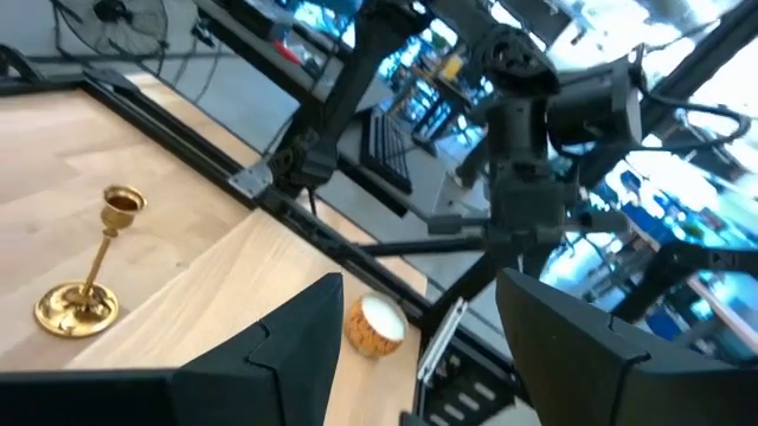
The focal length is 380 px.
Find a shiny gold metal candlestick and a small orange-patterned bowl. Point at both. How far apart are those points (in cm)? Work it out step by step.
Shiny gold metal candlestick: at (77, 308), depth ≈ 38.1 cm
Small orange-patterned bowl: at (377, 323), depth ≈ 36.8 cm
Offset across the image ≈ 30.2 cm
Depth offset = 38.1 - 36.8 = 1.3 cm
Straight-line distance = √(offset across the image² + depth offset²) = √(30.2² + 1.3²) = 30.2 cm
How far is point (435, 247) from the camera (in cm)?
65.1
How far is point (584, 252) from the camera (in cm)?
477.3
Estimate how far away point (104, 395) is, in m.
0.036
